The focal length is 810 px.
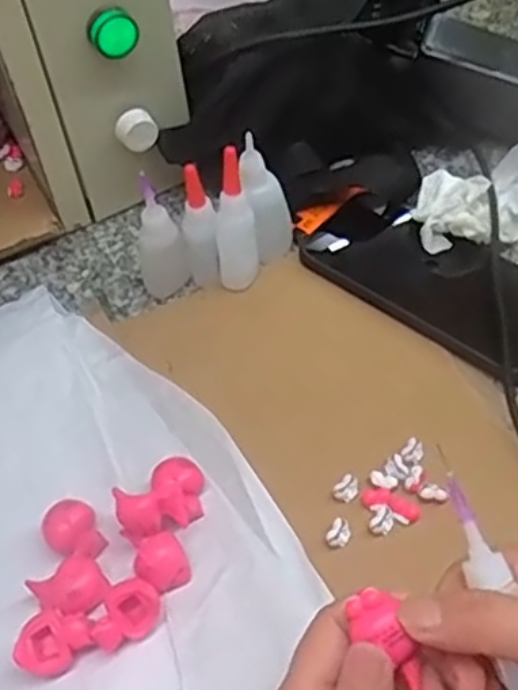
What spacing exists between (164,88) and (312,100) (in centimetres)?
10.3

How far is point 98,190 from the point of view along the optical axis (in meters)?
0.56

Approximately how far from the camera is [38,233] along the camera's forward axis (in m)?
0.55

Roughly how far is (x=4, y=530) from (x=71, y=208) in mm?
237

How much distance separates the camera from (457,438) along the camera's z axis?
1.440ft

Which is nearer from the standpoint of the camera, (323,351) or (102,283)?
(323,351)

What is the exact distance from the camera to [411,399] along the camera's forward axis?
456 millimetres

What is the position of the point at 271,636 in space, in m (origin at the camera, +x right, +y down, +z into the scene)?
(0.006, 0.129, 0.373)

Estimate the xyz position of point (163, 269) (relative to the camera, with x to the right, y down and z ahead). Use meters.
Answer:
(-0.061, -0.049, 0.513)

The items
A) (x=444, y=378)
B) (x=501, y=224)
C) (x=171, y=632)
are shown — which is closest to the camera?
(x=171, y=632)

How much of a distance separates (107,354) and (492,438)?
0.22 metres

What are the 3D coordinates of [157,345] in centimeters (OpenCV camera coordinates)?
(-6.0, -0.1, 48.4)

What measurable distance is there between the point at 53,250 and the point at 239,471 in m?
0.23

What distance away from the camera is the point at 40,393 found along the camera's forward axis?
0.46m

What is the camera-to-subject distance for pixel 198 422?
0.45 m

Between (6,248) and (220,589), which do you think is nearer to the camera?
(220,589)

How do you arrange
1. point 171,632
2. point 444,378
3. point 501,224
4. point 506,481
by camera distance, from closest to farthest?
point 171,632 < point 506,481 < point 444,378 < point 501,224

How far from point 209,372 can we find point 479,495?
161 millimetres

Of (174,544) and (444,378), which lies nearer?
(174,544)

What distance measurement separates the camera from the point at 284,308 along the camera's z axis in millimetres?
503

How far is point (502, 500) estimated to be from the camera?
41.3 centimetres

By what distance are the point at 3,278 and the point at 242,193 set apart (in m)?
0.18

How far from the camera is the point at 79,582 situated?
0.38 meters
